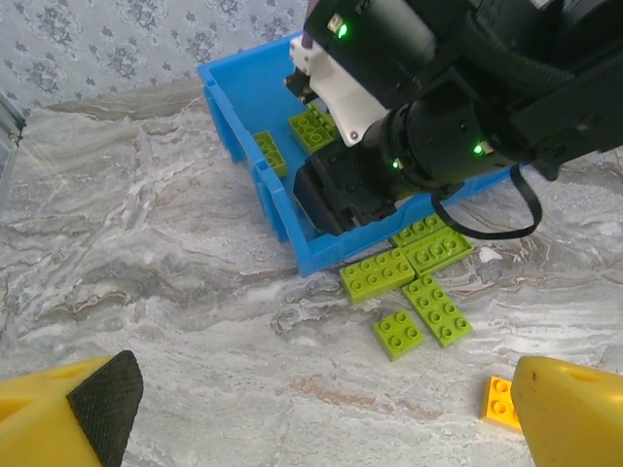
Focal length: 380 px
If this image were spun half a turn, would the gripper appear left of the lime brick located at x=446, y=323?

no

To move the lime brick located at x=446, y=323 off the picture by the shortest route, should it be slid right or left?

right

